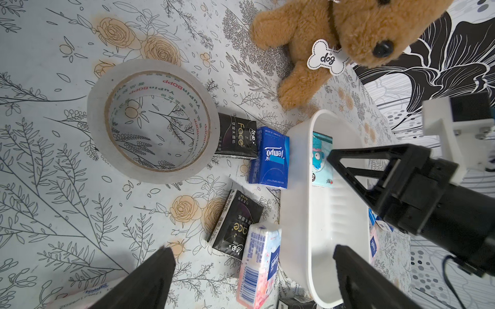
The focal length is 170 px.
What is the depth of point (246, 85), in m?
0.261
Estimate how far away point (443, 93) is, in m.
0.500
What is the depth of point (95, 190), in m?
0.148
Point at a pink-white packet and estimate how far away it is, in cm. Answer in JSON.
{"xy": [261, 264], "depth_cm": 18.2}
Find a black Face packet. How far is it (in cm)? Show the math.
Location: (235, 139)
Edges: (236, 157), (239, 117)
Apparent size = sqrt((239 - 236)^2 + (157 - 117)^2) = 40 px
Physical size ≈ 4.7 cm
Depth = focal length * physical size / apparent size = 170 * 4.7 / 40 = 20.0 cm
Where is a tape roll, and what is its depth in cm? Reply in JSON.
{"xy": [152, 120], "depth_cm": 18.2}
